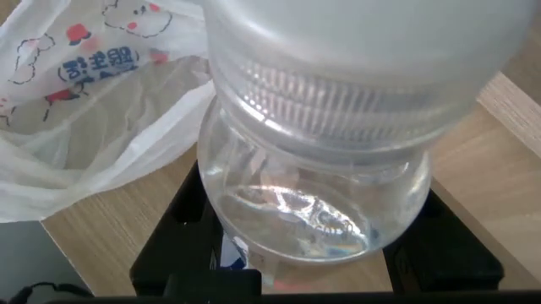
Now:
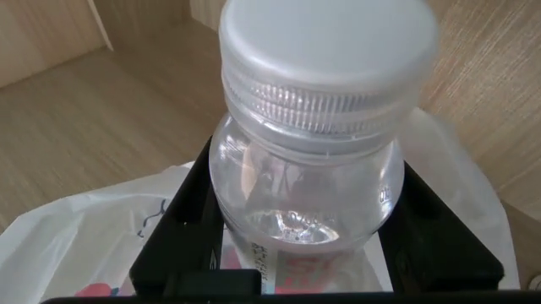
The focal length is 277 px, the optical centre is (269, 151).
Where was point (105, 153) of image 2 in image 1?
out of view
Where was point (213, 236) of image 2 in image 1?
on the gripper
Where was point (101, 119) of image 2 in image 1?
out of view
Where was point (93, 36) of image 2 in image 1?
out of view
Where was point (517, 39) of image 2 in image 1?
out of view
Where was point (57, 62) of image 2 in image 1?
out of view
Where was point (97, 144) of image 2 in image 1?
out of view
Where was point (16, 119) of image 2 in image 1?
out of view
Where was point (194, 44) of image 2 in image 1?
out of view
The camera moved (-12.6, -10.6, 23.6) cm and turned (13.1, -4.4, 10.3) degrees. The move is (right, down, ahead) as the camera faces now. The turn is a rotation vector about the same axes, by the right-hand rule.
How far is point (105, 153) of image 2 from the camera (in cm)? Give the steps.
In image 1: out of view, so can't triangulate
Depth by eye ≈ 28.1 cm
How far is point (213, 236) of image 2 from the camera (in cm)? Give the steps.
In image 1: it moves with the camera, so can't triangulate
Depth by eye ≈ 8.0 cm
